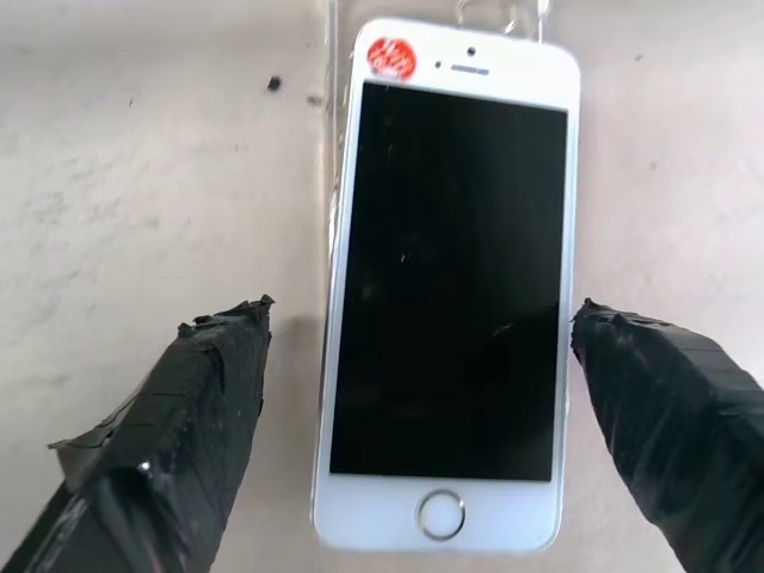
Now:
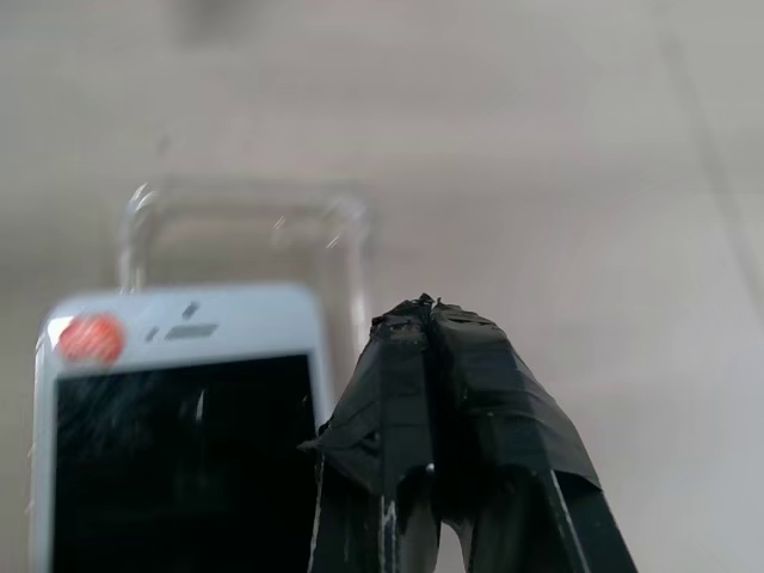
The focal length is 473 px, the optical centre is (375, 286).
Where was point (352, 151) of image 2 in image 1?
out of view
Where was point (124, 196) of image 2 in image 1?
out of view
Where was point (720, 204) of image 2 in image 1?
out of view
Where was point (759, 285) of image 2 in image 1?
out of view
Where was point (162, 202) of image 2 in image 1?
out of view
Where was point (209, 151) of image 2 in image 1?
out of view
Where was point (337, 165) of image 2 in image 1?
out of view
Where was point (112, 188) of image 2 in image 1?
out of view
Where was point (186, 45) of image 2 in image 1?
out of view
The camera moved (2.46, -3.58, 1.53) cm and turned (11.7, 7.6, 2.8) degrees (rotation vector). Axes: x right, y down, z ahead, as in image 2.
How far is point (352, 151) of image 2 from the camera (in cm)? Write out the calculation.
Match in image 1: out of view, so can't triangulate
Depth by eye ≈ 13.6 cm
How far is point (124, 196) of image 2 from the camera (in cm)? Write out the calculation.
Match in image 1: out of view, so can't triangulate
Depth by eye ≈ 11.5 cm
